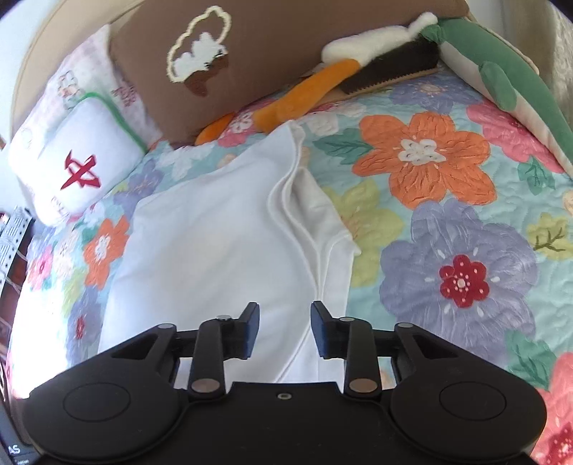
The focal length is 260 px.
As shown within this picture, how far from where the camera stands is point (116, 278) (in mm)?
323

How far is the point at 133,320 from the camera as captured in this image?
28.8 centimetres

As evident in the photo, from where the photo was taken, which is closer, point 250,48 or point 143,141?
point 250,48

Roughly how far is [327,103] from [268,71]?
117 mm

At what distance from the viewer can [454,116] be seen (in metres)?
0.273

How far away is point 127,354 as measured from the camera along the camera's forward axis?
70 millimetres

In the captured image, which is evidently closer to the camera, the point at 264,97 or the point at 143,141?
the point at 264,97

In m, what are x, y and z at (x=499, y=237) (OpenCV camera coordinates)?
(0.206, -0.011, 0.195)

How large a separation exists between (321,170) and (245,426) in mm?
314

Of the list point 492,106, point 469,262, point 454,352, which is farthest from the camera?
point 492,106

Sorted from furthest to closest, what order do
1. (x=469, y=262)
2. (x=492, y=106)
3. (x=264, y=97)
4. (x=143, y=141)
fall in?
(x=143, y=141), (x=264, y=97), (x=492, y=106), (x=469, y=262)

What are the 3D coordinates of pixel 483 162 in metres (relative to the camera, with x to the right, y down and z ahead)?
(0.230, -0.100, 0.232)

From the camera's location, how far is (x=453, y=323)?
18.3 cm

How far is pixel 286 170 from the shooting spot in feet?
0.943

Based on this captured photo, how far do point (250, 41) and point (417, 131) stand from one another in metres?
0.287

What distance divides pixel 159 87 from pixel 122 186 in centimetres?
24.3

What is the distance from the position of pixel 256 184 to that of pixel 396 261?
0.171m

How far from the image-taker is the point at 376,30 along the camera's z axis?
30.0cm

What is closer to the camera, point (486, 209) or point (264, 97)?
point (486, 209)

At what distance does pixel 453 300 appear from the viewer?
193 mm

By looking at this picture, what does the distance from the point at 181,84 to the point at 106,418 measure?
1.634 ft

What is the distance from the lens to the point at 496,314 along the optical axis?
16.8cm

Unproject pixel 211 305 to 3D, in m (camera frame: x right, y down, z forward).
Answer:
(-0.075, 0.058, 0.265)
